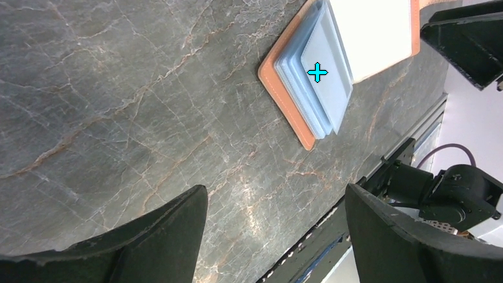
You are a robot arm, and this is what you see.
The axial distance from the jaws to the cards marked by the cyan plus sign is 4 inches.
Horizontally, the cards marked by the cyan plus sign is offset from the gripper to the right.
